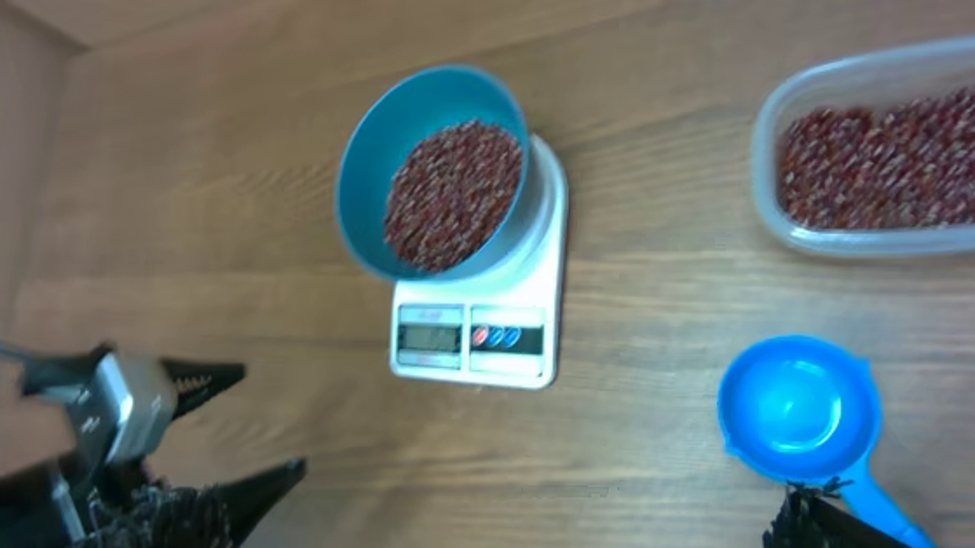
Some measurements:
<question>Tell me the sideways offset of the small blue scoop at (799, 416) relative to the end effector.</question>
<answer>7.3 inches to the right.</answer>
<question>What up/down adjustment of the end effector, in its own frame, centers it on the bowl at (888, 77)?</question>
<answer>2.3 inches up.</answer>
<question>Does the bowl at (888, 77) lie on the left-hand or right-hand side of the gripper?</question>
<answer>Right.</answer>
<question>Along the gripper's pointing direction, how far is the fingertip plane from the scale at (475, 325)?</question>
<answer>About 13.8 inches.</answer>
<question>Align with the scale: left or right?</question>
<answer>Left.</answer>
<question>Looking down the gripper's axis, how far ahead of the tips is the bowl at (888, 77)?</question>
<answer>About 11.5 inches.</answer>
